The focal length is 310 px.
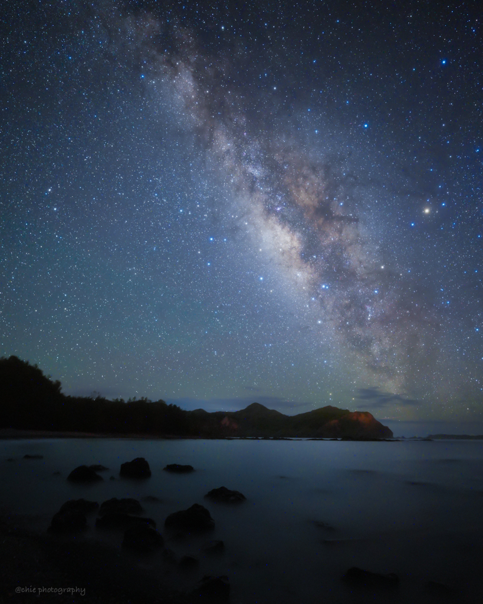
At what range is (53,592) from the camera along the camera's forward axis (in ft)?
12.6

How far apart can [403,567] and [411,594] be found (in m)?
1.24

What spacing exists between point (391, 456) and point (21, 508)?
4101 centimetres

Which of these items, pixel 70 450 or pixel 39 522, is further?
pixel 70 450

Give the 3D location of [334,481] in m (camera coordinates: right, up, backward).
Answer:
(5.51, -10.65, -18.34)

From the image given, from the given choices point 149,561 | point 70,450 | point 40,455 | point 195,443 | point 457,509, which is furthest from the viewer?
point 195,443

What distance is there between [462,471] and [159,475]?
85.4 ft

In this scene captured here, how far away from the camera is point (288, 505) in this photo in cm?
1167

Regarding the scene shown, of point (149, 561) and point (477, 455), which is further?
point (477, 455)

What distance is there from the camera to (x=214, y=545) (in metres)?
6.54

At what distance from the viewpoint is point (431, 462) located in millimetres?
34188

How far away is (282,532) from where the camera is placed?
8.45 m

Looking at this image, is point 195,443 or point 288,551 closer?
point 288,551

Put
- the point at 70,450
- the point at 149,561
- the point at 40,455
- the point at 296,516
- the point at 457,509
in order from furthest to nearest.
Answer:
the point at 70,450 → the point at 40,455 → the point at 457,509 → the point at 296,516 → the point at 149,561

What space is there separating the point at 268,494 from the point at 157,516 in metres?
6.35

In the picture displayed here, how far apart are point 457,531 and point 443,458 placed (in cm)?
3797

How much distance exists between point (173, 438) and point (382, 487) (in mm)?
44305

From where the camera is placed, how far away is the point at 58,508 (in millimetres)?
8555

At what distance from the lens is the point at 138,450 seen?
28594 millimetres

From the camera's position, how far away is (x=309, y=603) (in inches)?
192

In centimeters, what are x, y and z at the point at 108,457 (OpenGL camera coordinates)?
(-932, -1091, -2164)

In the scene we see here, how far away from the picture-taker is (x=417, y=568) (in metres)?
6.47

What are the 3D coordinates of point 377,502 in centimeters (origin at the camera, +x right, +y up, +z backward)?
(567, -834, -1284)
